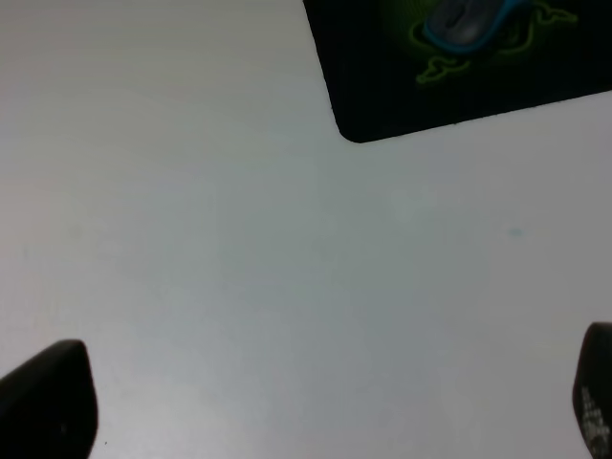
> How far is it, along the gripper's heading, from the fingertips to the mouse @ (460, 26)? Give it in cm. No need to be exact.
Approximately 40 cm.
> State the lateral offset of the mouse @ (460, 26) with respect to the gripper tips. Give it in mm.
It's 120 mm to the right.
